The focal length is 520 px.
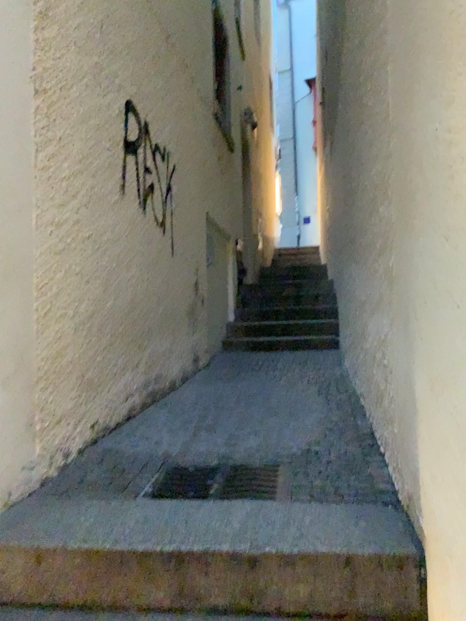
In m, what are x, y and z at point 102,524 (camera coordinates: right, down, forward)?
(-0.40, 0.68, 1.59)

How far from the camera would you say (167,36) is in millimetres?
4031

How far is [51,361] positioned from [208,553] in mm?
1027

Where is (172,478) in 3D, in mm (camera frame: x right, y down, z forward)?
(-236, 690, 2043)

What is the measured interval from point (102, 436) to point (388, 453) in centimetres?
139

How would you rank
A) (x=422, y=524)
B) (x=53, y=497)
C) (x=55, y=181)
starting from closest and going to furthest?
(x=422, y=524), (x=53, y=497), (x=55, y=181)

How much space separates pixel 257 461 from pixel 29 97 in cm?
170

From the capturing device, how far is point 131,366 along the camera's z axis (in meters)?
3.00

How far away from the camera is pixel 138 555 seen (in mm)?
1413

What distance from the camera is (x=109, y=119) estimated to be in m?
2.70

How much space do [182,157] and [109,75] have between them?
65.3 inches

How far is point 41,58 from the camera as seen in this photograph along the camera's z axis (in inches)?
78.9

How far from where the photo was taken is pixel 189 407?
3.24m

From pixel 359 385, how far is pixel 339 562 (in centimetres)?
198

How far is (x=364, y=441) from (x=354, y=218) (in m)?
1.55

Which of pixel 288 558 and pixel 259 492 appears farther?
pixel 259 492

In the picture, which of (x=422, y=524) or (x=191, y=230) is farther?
(x=191, y=230)

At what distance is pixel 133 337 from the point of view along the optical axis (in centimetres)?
306

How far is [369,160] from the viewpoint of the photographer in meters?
2.26

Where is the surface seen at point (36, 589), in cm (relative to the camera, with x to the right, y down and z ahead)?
(-53, 77, 140)

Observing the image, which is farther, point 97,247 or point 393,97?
point 97,247

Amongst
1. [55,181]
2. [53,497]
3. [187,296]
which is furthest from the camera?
[187,296]

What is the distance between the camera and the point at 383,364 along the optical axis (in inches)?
75.0
